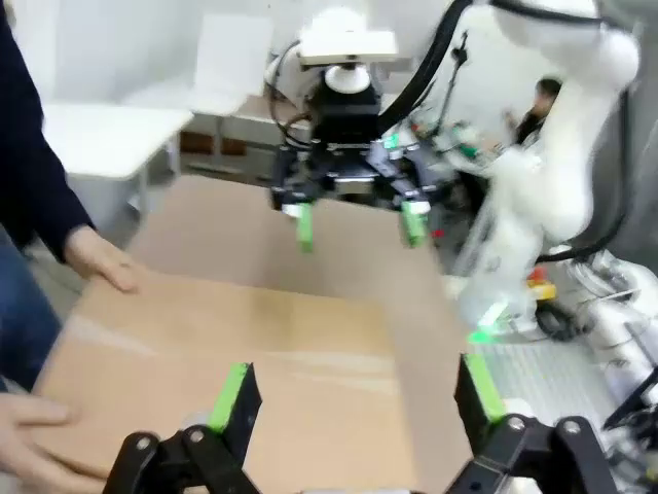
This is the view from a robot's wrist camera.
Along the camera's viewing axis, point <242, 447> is 0.114 metres out.
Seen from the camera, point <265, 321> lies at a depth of 0.396 metres.
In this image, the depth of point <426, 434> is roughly 0.420 metres.
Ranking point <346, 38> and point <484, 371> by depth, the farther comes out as point <346, 38>.
